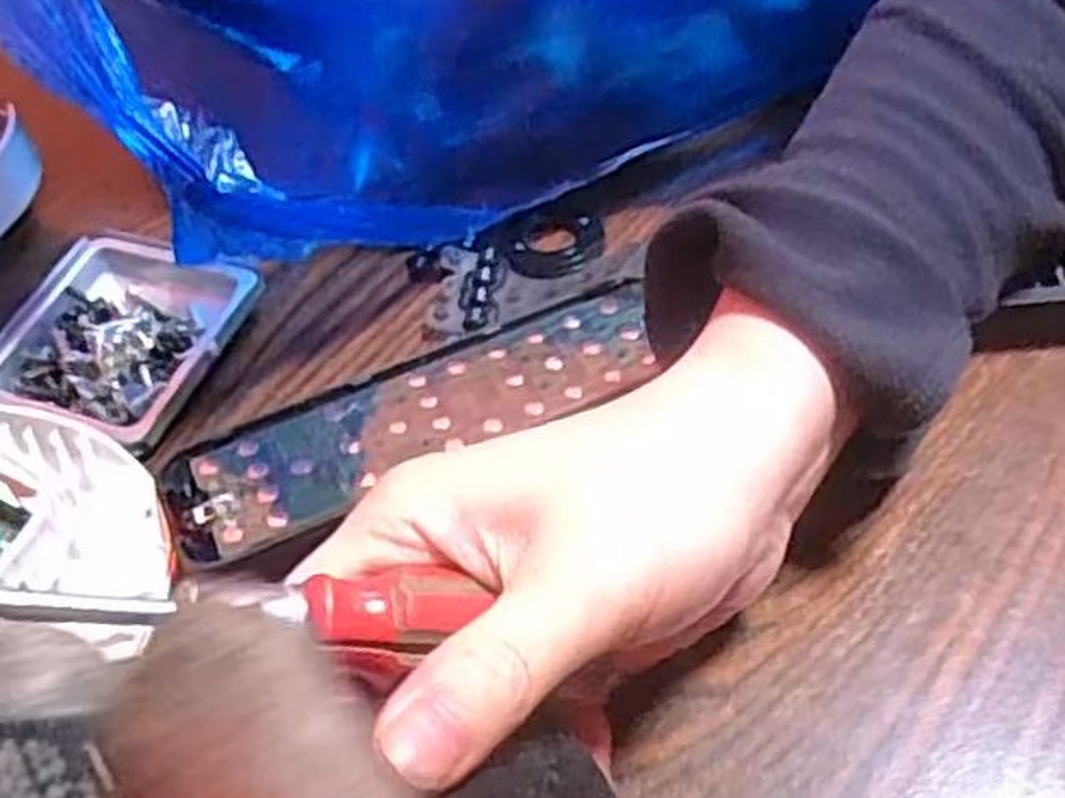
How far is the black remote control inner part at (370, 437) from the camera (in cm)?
29.5
